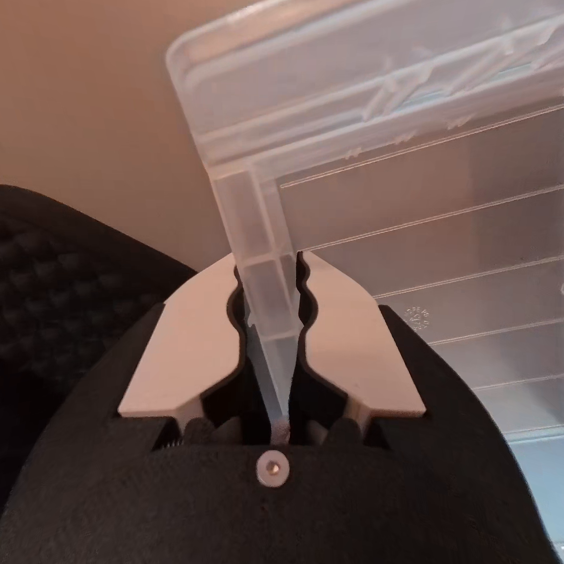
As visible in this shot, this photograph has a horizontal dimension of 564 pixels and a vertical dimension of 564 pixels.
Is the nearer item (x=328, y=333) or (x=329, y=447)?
(x=329, y=447)

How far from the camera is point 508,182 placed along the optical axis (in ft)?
0.447

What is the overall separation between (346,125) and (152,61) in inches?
3.79

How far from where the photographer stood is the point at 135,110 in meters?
0.133

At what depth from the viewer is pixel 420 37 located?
74mm

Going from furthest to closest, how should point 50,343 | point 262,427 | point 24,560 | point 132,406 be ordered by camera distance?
point 262,427, point 50,343, point 132,406, point 24,560

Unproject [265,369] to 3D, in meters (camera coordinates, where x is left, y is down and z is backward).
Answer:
(0.011, 0.053, -0.173)

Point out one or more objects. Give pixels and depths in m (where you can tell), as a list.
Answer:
- plain wall (46, 65): 0.128 m
- clear plastic bin (410, 192)

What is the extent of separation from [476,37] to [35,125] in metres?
0.189

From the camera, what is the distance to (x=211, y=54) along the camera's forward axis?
0.067 m

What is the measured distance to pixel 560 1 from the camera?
74 millimetres

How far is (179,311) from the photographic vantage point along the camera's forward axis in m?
0.090

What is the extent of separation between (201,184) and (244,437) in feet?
0.505

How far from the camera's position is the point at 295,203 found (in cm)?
14.3

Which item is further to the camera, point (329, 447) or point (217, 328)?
point (217, 328)

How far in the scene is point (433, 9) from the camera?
6.6cm

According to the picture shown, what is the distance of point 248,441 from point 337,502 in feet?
0.498

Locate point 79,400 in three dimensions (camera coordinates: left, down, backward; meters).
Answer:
(0.047, 0.027, -0.064)
